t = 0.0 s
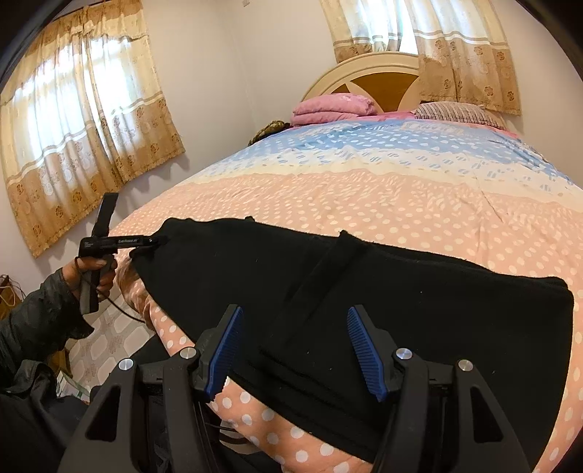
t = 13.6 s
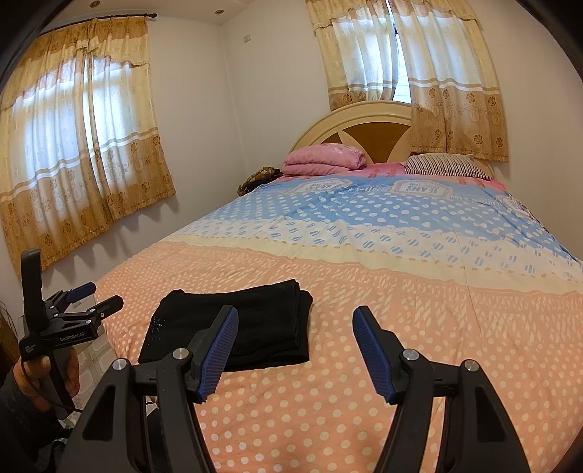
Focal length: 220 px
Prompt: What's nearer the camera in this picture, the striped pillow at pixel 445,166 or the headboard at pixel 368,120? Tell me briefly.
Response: It looks like the striped pillow is nearer.

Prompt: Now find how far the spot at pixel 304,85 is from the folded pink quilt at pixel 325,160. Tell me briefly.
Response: I get 0.9 m.

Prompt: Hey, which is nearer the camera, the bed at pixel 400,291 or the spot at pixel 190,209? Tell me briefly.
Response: The bed at pixel 400,291, by the look of it.

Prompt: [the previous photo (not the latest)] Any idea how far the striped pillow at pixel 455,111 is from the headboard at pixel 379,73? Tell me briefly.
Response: Roughly 0.7 m.

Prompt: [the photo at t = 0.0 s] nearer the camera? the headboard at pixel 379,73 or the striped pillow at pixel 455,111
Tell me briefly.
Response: That's the striped pillow.

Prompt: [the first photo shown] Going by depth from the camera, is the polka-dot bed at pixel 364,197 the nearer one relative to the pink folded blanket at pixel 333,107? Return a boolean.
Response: True

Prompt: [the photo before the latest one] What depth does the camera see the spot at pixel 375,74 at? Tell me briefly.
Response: That's 1.2 m.

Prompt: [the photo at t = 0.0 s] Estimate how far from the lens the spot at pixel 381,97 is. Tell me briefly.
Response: It's roughly 1.3 m from the lens.

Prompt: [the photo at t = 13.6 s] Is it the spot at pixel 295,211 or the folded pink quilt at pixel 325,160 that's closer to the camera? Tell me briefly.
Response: Going with the spot at pixel 295,211.

